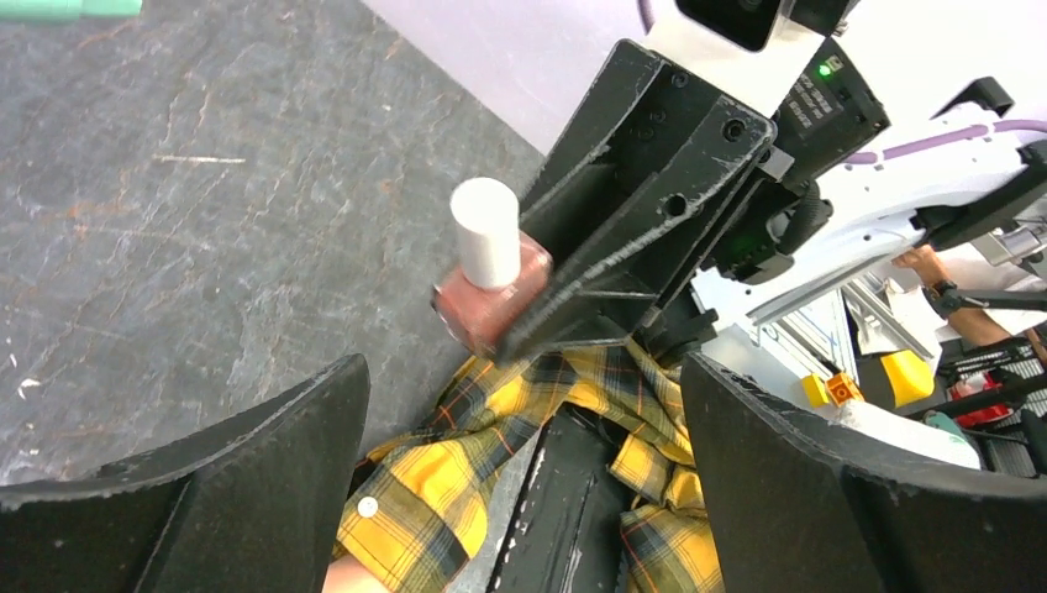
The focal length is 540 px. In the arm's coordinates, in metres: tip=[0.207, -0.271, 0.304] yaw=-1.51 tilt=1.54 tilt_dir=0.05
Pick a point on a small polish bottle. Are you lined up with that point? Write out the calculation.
Small polish bottle: at (495, 281)
Going straight down, the gripper lands at: (287, 560)
Offset right in the image ~ -0.015 m, after correcting for the viewing angle (in raw pixels, the point is right of the landing spot)
Offset up in the image ~ 0.017 m
Image right, in the arm's axes = (cos(yaw), sin(yaw)) = (cos(-1.51), sin(-1.51)) = (0.061, -0.998)
Image up, in the arm's axes = (-sin(yaw), cos(yaw)) = (0.998, 0.061)
Move = offset right * image right + offset up * image up = -0.015 * (0.061, -0.998) + 0.017 * (0.998, 0.061) = (0.016, 0.016) m
New position = tip + move = (0.207, -0.271) + (0.016, 0.016) = (0.223, -0.255) m
Distance to move = sqrt(0.016**2 + 0.016**2) = 0.023 m
Lined up (within 0.02 m)? 0.023 >= 0.02, so no
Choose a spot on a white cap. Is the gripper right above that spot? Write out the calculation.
White cap: at (485, 204)
Going straight down, the gripper lands at: (287, 560)
Offset right in the image ~ -0.030 m, after correcting for the viewing angle (in raw pixels, the point is right of the landing spot)
Offset up in the image ~ 0.019 m
Image right, in the arm's axes = (cos(yaw), sin(yaw)) = (cos(-1.51), sin(-1.51)) = (0.061, -0.998)
Image up, in the arm's axes = (-sin(yaw), cos(yaw)) = (0.998, 0.061)
Move = offset right * image right + offset up * image up = -0.030 * (0.061, -0.998) + 0.019 * (0.998, 0.061) = (0.017, 0.031) m
New position = tip + move = (0.207, -0.271) + (0.017, 0.031) = (0.224, -0.240) m
Distance to move = sqrt(0.017**2 + 0.031**2) = 0.035 m
Lined up (within 0.02 m)? 0.035 >= 0.02, so no
